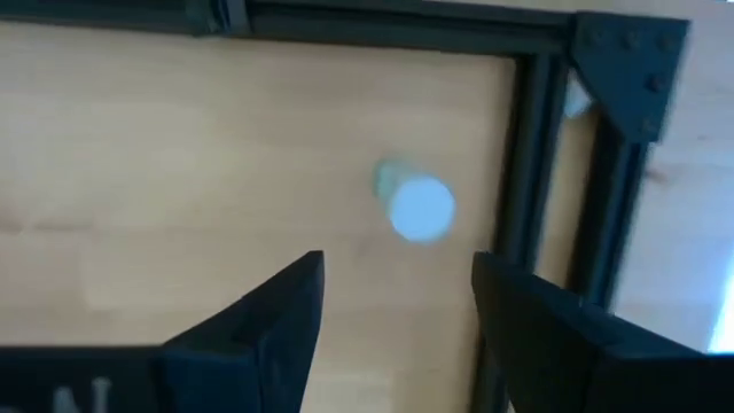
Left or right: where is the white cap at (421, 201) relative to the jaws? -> For the white cap at (421, 201), it's right.
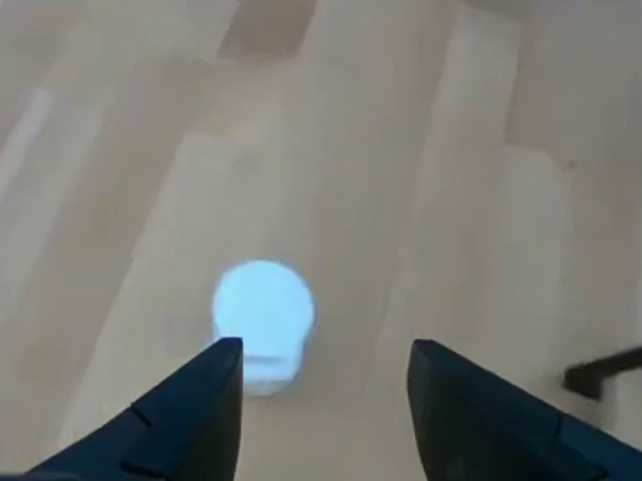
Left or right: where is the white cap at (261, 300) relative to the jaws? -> For the white cap at (261, 300), it's left.
